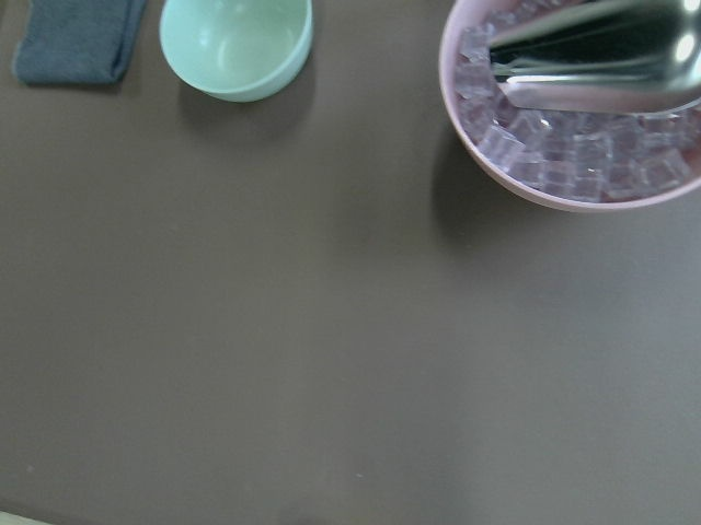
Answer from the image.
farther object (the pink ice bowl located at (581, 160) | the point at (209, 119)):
point at (209, 119)
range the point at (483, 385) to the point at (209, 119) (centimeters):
35
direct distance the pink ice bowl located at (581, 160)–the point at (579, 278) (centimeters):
9
